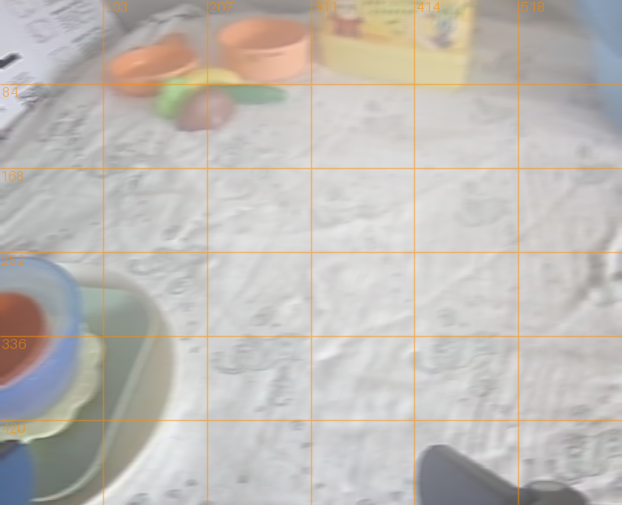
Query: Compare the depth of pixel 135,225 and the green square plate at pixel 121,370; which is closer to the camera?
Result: green square plate at pixel 121,370
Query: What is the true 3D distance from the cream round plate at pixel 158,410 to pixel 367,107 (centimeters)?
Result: 34.8
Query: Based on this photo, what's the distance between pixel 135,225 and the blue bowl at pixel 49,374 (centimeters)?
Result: 16.9
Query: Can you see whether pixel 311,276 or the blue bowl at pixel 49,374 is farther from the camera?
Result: pixel 311,276
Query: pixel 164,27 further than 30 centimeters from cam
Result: Yep
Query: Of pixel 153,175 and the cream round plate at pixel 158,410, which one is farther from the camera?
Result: pixel 153,175
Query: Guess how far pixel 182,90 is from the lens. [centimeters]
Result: 51.1
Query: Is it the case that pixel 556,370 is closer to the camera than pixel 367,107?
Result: Yep
